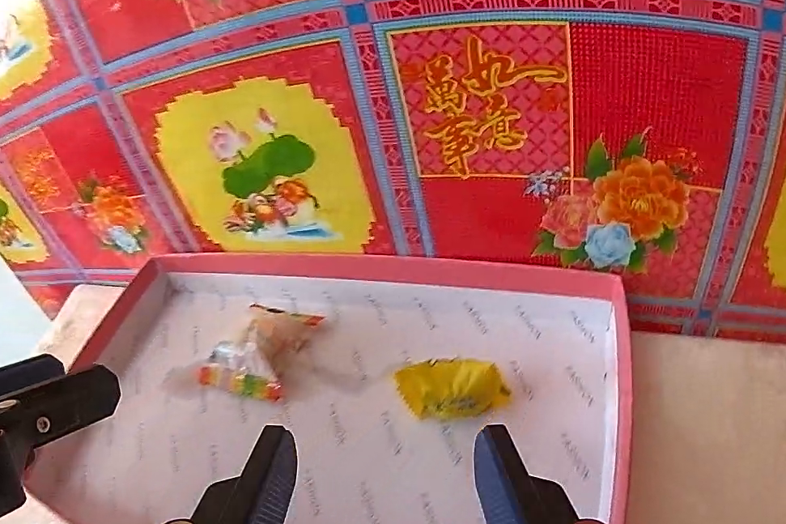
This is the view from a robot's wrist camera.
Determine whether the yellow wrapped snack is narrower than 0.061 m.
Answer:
Yes
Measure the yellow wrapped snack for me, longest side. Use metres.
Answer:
0.044
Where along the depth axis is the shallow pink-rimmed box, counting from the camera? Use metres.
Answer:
0.174
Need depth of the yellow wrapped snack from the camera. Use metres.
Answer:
0.192
